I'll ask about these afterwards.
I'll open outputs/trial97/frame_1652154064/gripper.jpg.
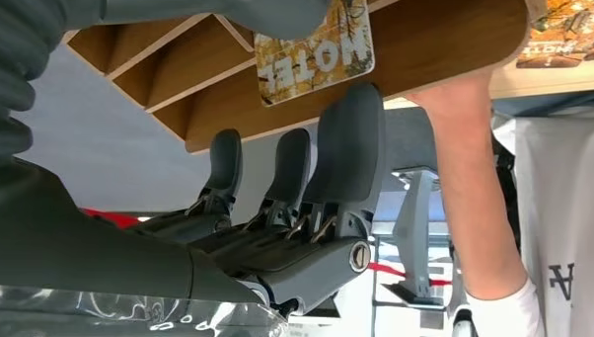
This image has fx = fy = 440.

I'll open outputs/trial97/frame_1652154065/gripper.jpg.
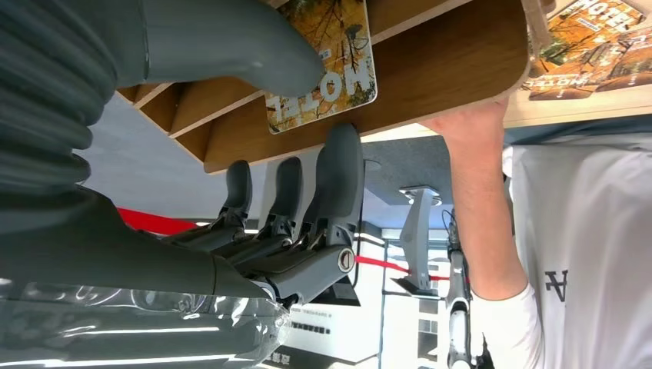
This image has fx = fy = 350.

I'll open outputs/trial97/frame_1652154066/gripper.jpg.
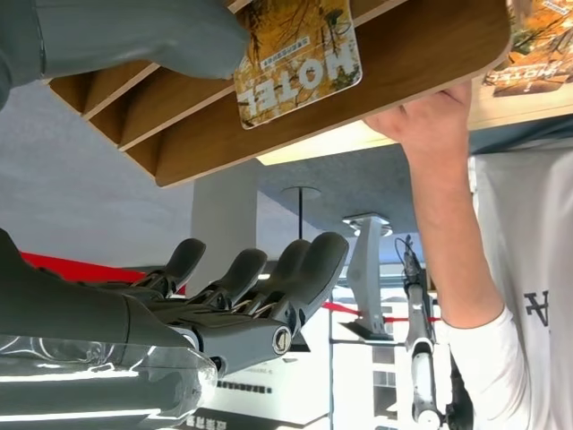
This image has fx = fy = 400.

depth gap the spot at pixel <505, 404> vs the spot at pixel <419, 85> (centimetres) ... 39.4
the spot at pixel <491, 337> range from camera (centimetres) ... 51.8
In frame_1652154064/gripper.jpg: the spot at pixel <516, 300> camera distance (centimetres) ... 50.5
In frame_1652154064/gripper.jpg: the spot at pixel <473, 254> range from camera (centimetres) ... 48.1
